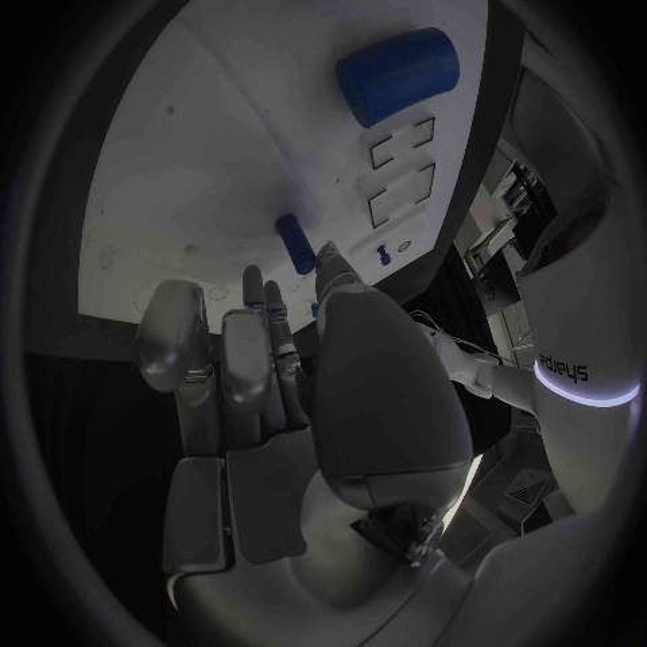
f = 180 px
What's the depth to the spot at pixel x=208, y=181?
I'd say 7.7 centimeters.
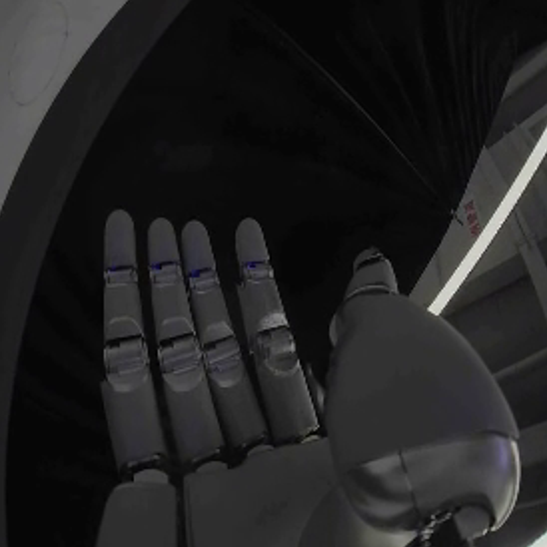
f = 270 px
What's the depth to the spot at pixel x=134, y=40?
I'd say 28.2 centimeters.
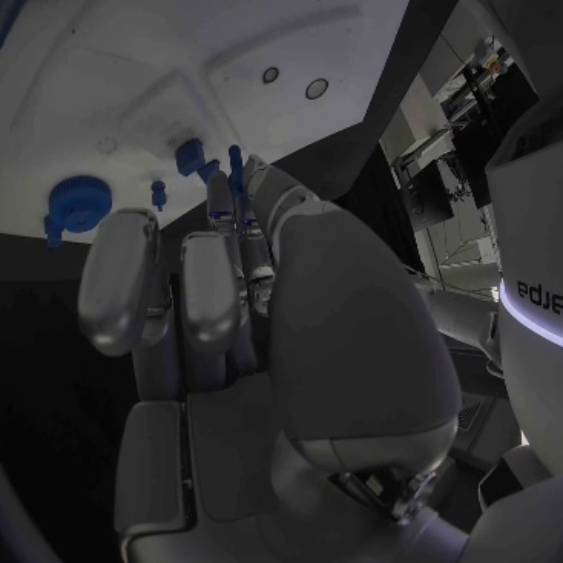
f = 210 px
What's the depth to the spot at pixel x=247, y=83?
I'd say 11.7 centimeters.
